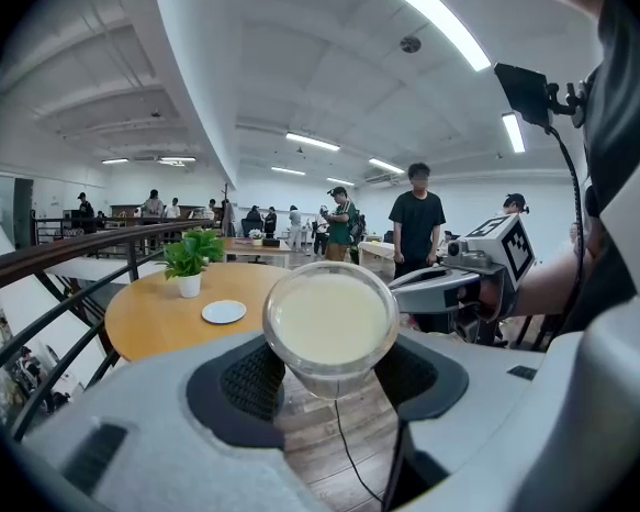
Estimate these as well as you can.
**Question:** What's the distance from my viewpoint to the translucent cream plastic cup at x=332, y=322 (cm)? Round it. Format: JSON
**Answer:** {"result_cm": 7}

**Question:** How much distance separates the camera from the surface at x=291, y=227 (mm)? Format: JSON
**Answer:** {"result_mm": 5677}

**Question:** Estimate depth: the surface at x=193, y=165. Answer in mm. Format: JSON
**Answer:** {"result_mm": 4548}

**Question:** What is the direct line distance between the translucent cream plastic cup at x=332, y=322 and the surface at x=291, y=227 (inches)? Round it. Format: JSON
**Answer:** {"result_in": 228}

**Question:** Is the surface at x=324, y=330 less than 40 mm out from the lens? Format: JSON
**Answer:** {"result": false}

